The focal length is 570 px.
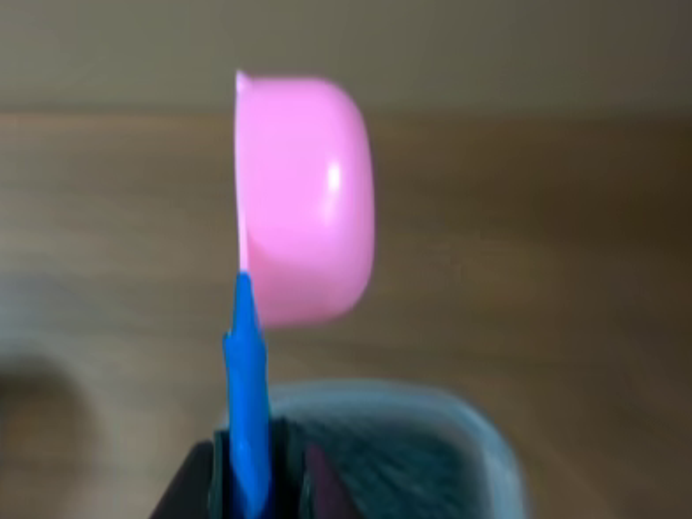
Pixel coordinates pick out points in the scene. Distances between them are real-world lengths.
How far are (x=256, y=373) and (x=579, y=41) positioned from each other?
499 millimetres

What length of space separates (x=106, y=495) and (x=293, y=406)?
145 mm

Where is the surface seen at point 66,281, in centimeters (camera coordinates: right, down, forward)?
(-22.4, 1.8, 43.1)

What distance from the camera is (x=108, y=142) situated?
504 millimetres

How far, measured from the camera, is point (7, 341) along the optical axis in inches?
15.86

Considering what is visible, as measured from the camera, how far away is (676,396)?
43.6 cm

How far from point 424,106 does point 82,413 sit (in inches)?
15.66

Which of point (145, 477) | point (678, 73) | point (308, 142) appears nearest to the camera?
point (308, 142)

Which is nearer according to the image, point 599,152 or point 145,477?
point 145,477

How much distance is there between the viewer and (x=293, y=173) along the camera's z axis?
132 millimetres

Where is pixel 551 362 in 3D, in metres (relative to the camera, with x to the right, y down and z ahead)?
(0.146, 0.075, 0.439)

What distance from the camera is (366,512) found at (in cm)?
34.2

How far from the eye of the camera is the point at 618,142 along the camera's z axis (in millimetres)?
552

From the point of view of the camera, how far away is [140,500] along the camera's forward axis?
36.1 cm

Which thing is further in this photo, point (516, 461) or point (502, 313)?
point (502, 313)

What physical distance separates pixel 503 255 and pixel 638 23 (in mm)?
210

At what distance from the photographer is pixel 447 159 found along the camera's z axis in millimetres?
526

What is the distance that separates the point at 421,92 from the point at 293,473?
1.628 feet

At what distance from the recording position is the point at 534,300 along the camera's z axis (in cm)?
46.3

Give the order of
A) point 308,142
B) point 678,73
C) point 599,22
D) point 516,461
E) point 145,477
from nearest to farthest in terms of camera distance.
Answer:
point 308,142 → point 145,477 → point 516,461 → point 599,22 → point 678,73

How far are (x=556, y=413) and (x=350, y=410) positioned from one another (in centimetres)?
16.0

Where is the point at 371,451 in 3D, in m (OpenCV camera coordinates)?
(0.014, 0.117, 0.354)

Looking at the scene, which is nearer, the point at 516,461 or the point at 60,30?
the point at 516,461
